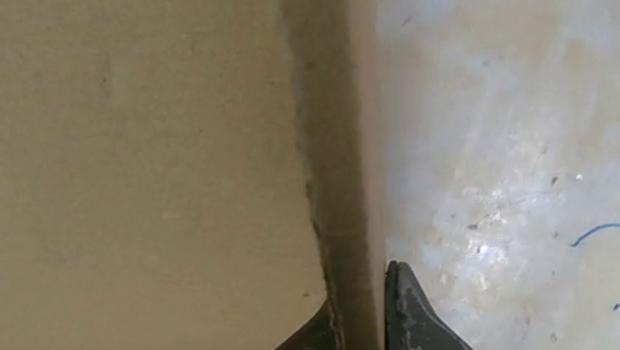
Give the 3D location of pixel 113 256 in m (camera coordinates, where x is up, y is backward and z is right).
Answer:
(-0.021, -0.170, -0.050)

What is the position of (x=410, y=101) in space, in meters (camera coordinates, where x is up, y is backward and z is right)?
(0.022, -0.185, 0.030)

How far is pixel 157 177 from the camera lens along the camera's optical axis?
0.527 ft

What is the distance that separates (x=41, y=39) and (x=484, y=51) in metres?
0.11

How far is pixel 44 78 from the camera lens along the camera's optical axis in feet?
0.51

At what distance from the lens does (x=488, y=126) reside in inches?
7.23

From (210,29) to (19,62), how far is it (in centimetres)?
4.4

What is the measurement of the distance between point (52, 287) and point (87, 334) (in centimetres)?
1.7

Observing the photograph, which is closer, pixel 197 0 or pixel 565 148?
pixel 197 0

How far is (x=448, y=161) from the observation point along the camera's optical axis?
188 millimetres

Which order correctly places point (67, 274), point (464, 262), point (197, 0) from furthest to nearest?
point (464, 262) → point (67, 274) → point (197, 0)

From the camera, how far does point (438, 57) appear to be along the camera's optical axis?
0.18 m

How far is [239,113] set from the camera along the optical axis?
0.16m

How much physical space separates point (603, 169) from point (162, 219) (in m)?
0.13

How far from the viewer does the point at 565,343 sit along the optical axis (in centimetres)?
19.8

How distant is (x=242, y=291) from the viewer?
17.3 centimetres

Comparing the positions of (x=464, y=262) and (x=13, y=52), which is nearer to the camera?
(x=13, y=52)

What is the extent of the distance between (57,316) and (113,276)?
23mm

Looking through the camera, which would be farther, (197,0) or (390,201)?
(390,201)

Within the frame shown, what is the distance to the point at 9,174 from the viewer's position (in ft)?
0.54

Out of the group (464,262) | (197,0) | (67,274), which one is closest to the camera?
(197,0)

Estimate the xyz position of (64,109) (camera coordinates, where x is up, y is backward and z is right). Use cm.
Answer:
(1.5, -15.6, -5.7)

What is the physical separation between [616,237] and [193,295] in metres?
0.13
